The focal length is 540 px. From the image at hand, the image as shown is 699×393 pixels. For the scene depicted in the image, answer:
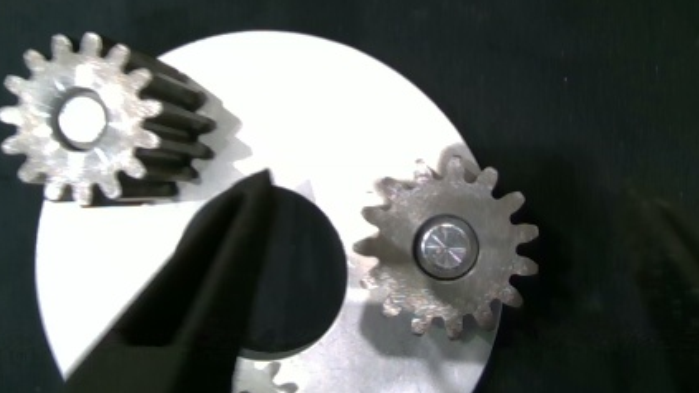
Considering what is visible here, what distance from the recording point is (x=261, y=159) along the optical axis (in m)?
0.16

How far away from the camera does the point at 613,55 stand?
0.488 feet

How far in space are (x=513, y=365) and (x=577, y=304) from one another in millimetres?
26

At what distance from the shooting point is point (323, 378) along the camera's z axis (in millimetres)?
156

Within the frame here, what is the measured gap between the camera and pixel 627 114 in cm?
14.8

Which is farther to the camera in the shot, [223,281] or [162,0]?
[162,0]

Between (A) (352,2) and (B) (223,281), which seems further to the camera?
(A) (352,2)

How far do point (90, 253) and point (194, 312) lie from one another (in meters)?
0.10

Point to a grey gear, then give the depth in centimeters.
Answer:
(442, 248), 12.6 centimeters

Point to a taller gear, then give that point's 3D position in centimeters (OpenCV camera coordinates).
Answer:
(81, 119), at (-6.5, -1.9, 13.8)

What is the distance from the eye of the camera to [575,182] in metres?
0.15

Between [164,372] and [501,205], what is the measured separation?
0.08 meters

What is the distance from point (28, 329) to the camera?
0.18m

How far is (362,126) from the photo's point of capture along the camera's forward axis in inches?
6.08

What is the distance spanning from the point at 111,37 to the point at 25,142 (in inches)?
1.94

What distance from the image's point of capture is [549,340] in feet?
0.50

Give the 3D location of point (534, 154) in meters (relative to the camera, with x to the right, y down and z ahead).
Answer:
(0.054, -0.012, 0.152)

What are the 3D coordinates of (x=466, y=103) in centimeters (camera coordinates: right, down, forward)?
(3.5, -2.7, 15.5)
